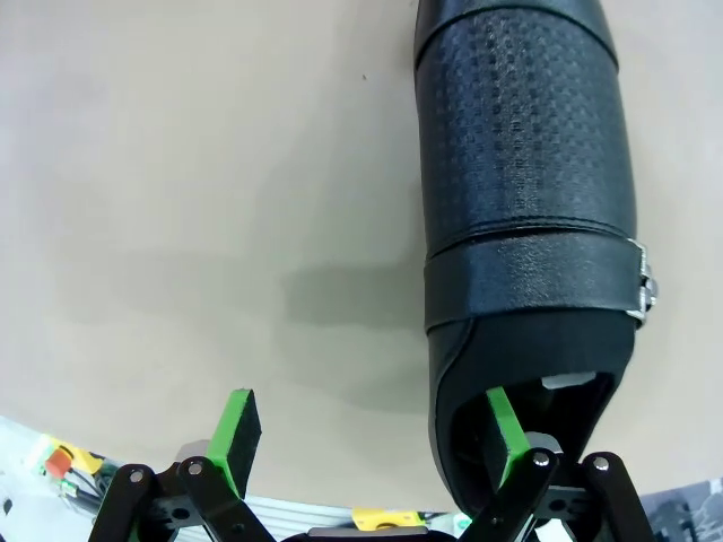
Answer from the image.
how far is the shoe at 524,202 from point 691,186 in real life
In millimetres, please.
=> ~142 millimetres
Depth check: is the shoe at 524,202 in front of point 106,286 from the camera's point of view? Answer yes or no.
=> Yes
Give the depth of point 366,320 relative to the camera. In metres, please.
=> ~0.215 metres
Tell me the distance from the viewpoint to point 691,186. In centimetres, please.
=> ~16.2 centimetres
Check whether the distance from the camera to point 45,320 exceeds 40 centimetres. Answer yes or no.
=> No
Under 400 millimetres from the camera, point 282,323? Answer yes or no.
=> Yes
